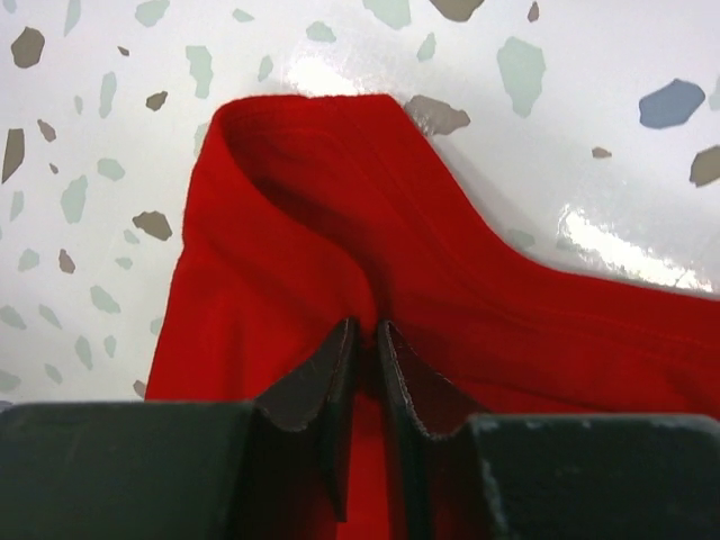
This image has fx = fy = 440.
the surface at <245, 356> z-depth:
0.17 metres
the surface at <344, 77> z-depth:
0.15 metres
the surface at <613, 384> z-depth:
0.13 metres
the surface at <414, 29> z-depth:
0.14 metres
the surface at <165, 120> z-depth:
0.17 metres
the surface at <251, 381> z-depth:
0.17 metres
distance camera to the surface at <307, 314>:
0.16 metres
